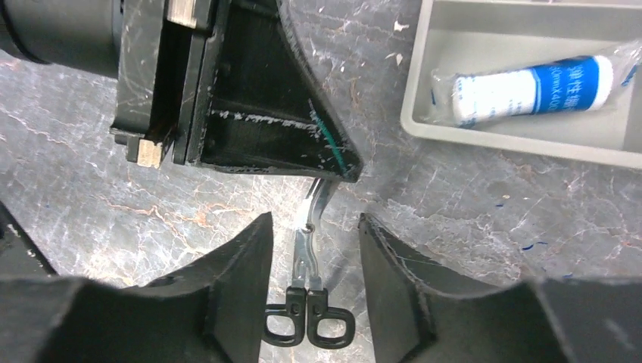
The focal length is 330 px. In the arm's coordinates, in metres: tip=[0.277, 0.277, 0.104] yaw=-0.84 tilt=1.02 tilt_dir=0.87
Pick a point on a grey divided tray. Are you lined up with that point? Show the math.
Grey divided tray: at (478, 35)
Spot straight below the gripper: (345, 220)
Gap right in the image ≈ 0.096 m
Gap up in the image ≈ 0.128 m
Image right, in the arm's axes = (cos(yaw), sin(yaw)) = (cos(-0.84), sin(-0.84)) = (0.667, -0.745)
Image up, in the arm's axes = (-sin(yaw), cos(yaw)) = (0.745, 0.667)
Move = gap right * image right + gap up * image up = 0.096 * (0.667, -0.745) + 0.128 * (0.745, 0.667) = (0.159, 0.014) m
Target = tip + move = (0.277, 0.277) + (0.159, 0.014) = (0.436, 0.291) m
Length of the move = sqrt(0.159^2 + 0.014^2) = 0.160 m
Lined up (within 0.02 m)? 0.160 >= 0.02, so no
